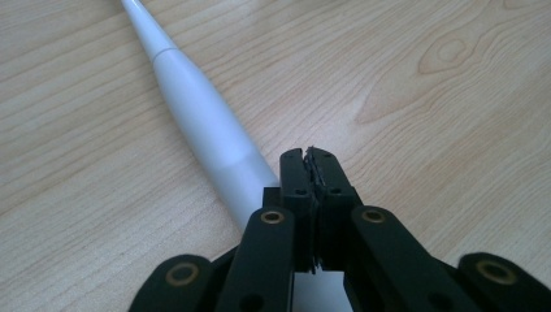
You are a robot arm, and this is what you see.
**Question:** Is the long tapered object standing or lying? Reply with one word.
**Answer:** Lying

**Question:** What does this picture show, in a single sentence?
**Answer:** It shows a black gripper held over a long, pale, tapered object on a wooden surface.

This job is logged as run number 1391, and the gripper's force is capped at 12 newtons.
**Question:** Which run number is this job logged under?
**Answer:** The job is logged as run number 1391.

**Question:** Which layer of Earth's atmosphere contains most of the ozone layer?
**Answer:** The stratosphere

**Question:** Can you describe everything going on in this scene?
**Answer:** A smooth, pale grey-white object with a tapered end rests diagonally on a light wood-grain surface. In front of it, a black two-fingered gripper reaches in from the bottom of the picture, with its jaws close together.

**Question:** What's the camera depth reading for the toothbrush handle located at (204, 128)?
**Answer:** About 12.2 cm.

